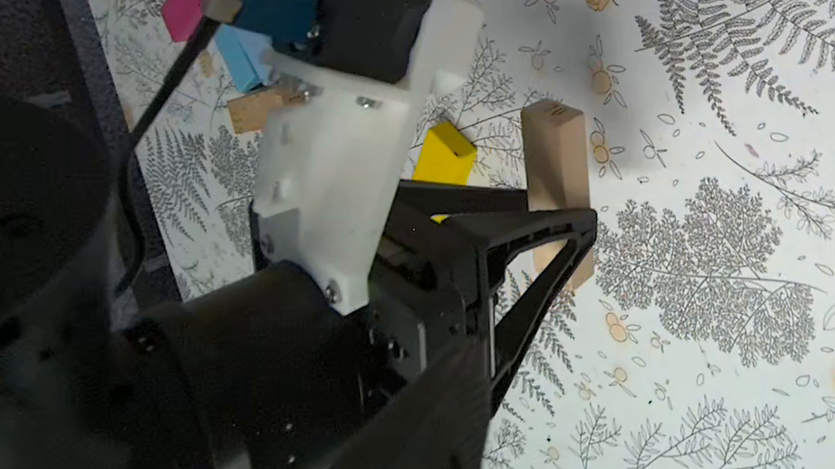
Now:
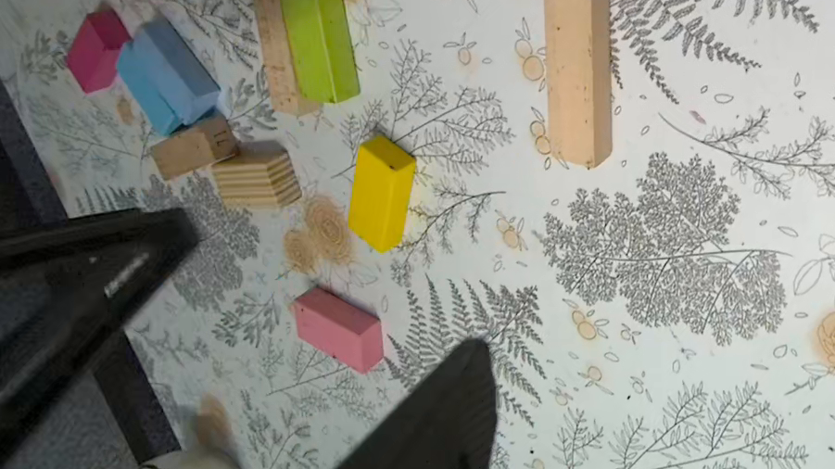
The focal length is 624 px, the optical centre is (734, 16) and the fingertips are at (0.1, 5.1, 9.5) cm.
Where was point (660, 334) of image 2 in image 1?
[688, 346]
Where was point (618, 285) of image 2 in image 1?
[655, 294]
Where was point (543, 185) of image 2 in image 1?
[595, 191]
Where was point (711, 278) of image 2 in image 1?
[745, 301]
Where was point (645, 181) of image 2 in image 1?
[693, 202]
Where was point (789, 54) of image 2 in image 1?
out of view
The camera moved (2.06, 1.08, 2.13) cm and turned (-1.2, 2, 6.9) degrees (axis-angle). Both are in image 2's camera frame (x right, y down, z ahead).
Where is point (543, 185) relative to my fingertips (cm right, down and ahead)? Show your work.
Match in image 1: (595, 191)
Lens distortion: small
With the camera's turn undone = (595, 191) rotated by (1.2, -2, -6.9) degrees = (594, 195)
Shift in x = 594 - 543 = 51 px
Pixels from centre = 594 - 734 = -140 px
Depth = (focal length * move right - pixels from centre * move ahead) / shift = (624 * 2.06 - (-140) * 2.13) / 51 = (1285.44 - (-298.2)) / 51 = 1583.64 / 51 = 31.1 cm
Right of the camera ~ -9.6 cm
Down from the camera ~ 7.9 cm
From the fingertips = (right, down, depth) - fingertips = (-9.6, 7.9, 31.1) - (0.1, 5.1, 9.5) = (-9.7, 2.8, 21.6) cm
Between the fingers? no
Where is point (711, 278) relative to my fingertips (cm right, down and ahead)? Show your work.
Match in image 1: (745, 301)
Lens distortion: small
With the camera's turn undone = (745, 301) rotated by (1.2, -2, -6.9) degrees = (756, 283)
Shift in x = 756 - 711 = 45 px
Pixels from centre = 756 - 734 = 22 px
Depth = (focal length * move right - pixels from centre * move ahead) / shift = (624 * 2.06 - 22 * 2.13) / 45 = (1285.44 - 46.86) / 45 = 1238.58 / 45 = 27.5 cm
Right of the camera ~ -1.1 cm
Down from the camera ~ 10.8 cm
From the fingertips = (right, down, depth) - fingertips = (-1.1, 10.8, 27.5) - (0.1, 5.1, 9.5) = (-1.2, 5.7, 18.0) cm
Between the fingers? no
